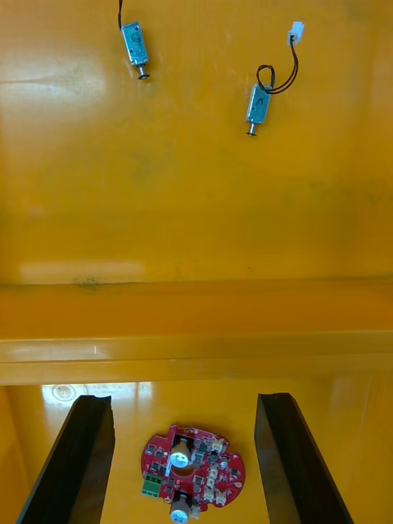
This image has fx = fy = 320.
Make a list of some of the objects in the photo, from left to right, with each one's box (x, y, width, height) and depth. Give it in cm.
small metal solenoid: [121, 22, 29, 57]; 17.7 cm
red circuit board: [141, 425, 105, 87]; 27.0 cm
small metal solenoid: [246, 84, 25, 52]; 18.9 cm

